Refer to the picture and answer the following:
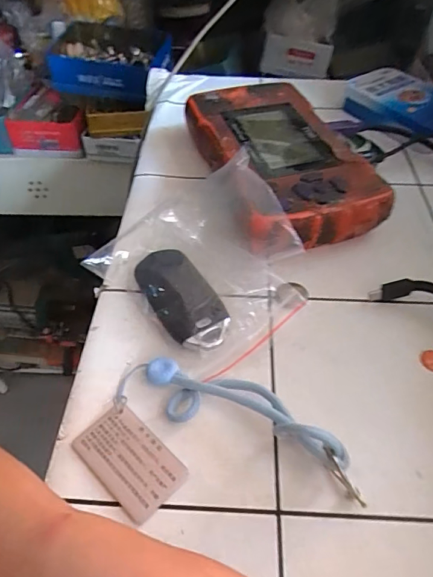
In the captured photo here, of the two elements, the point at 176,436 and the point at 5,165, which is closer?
the point at 176,436

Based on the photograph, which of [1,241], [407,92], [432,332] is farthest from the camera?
[1,241]

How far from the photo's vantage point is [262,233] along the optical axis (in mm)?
263

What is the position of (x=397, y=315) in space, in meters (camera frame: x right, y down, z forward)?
(0.107, 0.016, 0.259)

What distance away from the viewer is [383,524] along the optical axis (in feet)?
0.609

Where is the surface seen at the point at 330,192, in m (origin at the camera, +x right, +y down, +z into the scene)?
(0.072, -0.061, 0.279)

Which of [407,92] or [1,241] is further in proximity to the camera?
[1,241]

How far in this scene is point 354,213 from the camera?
0.274 metres

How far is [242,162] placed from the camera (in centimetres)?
27.6

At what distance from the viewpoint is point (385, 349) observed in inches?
9.59

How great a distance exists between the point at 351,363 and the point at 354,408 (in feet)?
0.084

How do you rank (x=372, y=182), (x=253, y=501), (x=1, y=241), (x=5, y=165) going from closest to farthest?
(x=253, y=501) → (x=372, y=182) → (x=5, y=165) → (x=1, y=241)

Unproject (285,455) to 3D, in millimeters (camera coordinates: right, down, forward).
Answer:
(32, 77, 204)

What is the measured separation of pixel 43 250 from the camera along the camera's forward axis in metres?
0.960

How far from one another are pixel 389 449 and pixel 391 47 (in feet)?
2.299

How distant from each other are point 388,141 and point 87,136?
0.397 meters

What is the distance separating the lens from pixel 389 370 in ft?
0.770

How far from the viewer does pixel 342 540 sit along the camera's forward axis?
182 millimetres

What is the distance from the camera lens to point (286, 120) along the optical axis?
1.106ft

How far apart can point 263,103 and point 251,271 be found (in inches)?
6.95

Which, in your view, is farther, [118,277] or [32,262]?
[32,262]

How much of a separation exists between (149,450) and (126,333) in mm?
71

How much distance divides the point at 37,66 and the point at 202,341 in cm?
71.2
